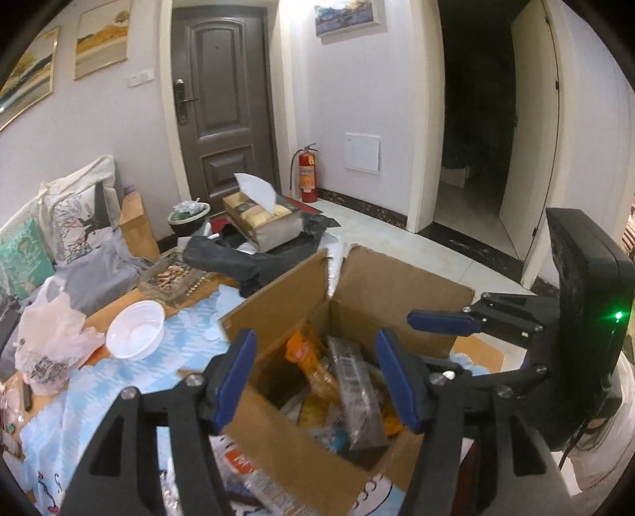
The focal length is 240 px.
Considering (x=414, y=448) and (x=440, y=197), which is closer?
(x=414, y=448)

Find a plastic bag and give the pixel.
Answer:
(52, 337)

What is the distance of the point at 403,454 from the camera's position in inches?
5.56

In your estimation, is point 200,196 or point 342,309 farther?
point 200,196

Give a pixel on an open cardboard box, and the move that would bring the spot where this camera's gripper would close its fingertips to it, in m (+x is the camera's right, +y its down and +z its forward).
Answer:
(369,286), offset (0.059, -0.015, 0.135)

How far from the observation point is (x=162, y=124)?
45.72 inches

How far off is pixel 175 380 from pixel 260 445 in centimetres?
27.3

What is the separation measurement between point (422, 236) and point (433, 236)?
0.08 meters

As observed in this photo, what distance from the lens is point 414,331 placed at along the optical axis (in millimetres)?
234

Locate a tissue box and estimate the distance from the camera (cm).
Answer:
(262, 222), 40.6 cm

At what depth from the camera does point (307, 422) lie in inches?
8.72

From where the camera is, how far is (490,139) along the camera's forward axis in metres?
1.82

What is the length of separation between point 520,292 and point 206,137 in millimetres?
2433

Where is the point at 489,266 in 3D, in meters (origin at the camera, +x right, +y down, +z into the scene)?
(1.081, -0.017, 1.244)

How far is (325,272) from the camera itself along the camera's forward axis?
0.26 metres

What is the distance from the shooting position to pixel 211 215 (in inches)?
75.89

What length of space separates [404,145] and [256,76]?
4.662ft

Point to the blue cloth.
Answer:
(119,381)

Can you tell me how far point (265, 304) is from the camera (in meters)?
0.20

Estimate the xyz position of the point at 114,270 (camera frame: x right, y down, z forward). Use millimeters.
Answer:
(-871, 7, 782)

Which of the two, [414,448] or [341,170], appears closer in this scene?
[414,448]

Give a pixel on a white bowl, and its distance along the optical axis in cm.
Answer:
[135,330], 37.7 cm
